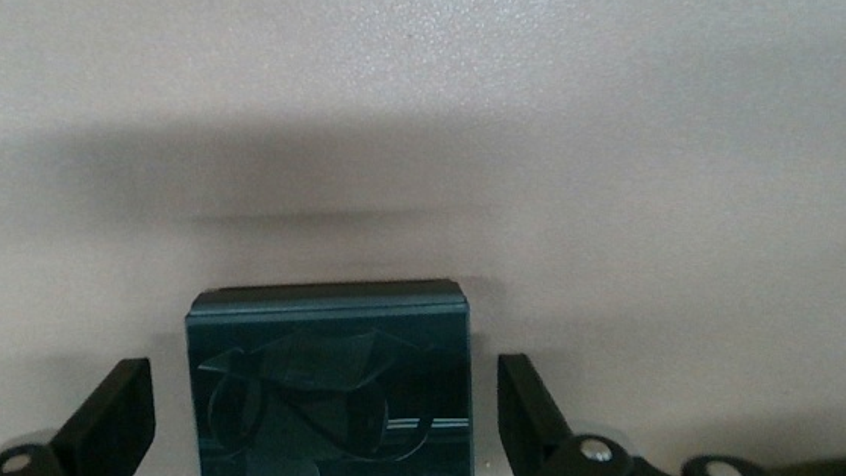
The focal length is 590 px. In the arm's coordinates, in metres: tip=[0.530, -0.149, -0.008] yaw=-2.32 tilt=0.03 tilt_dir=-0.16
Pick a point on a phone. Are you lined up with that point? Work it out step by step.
Phone: at (328, 396)
Going straight down, the gripper lands at: (325, 367)
Gap right in the image: about 0.003 m
Gap up in the image: about 0.006 m, ignoring height (the point only appears below the landing spot because of the viewpoint)
Image right, in the arm's axes = (cos(yaw), sin(yaw)) = (cos(-2.32), sin(-2.32)) = (-0.681, -0.732)
Image up, in the arm's axes = (-sin(yaw), cos(yaw)) = (0.732, -0.681)
Move = gap right * image right + gap up * image up = 0.003 * (-0.681, -0.732) + 0.006 * (0.732, -0.681) = (0.002, -0.006) m
New position = tip + move = (0.530, -0.149) + (0.002, -0.006) = (0.532, -0.155) m
Length of the move = sqrt(0.002^2 + (-0.006)^2) = 0.006 m
Lined up (within 0.02 m)? 0.006 < 0.02, so yes
